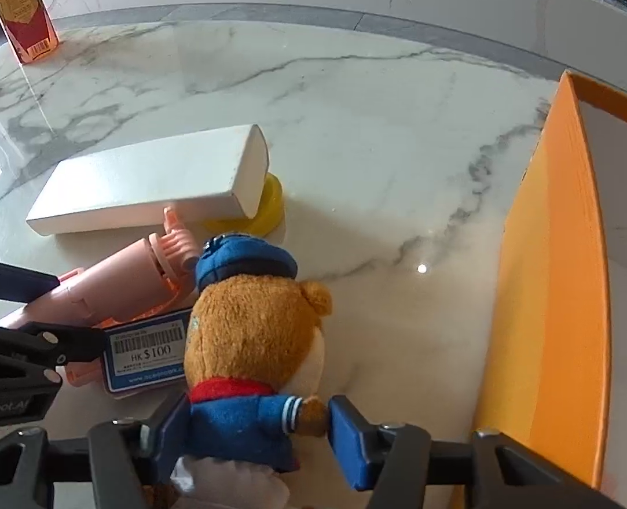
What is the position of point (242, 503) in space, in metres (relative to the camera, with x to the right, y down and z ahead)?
(-0.020, 0.076, 0.116)

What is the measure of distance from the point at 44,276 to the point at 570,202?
0.244m

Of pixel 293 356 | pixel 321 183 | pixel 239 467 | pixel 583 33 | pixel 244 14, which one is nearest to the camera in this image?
pixel 239 467

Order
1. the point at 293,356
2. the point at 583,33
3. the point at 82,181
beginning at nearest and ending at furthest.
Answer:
the point at 293,356, the point at 82,181, the point at 583,33

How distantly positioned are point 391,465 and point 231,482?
6.5cm

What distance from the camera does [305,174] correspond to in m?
0.301

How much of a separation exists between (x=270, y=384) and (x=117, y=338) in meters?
0.097

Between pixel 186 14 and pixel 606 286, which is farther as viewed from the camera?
pixel 186 14

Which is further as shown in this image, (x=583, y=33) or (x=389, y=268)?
(x=583, y=33)

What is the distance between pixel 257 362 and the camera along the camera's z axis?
0.504ft

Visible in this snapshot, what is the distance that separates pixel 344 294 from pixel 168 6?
1.929 meters

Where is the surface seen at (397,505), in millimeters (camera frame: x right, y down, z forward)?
(15, 40, 61)

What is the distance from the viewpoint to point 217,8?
5.138 ft

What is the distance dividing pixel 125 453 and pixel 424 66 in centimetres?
43.3

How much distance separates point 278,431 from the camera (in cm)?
12.5

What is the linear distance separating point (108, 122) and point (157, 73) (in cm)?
9.0

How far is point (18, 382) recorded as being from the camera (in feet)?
0.377

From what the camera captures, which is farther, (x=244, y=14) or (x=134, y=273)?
(x=244, y=14)

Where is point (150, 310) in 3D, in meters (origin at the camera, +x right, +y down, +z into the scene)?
(-0.084, 0.028, 0.213)

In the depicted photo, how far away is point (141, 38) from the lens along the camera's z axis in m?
0.478

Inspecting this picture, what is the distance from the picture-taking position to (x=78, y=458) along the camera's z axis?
0.072 m

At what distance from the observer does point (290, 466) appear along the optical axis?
131 millimetres

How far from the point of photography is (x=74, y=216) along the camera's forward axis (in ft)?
0.781
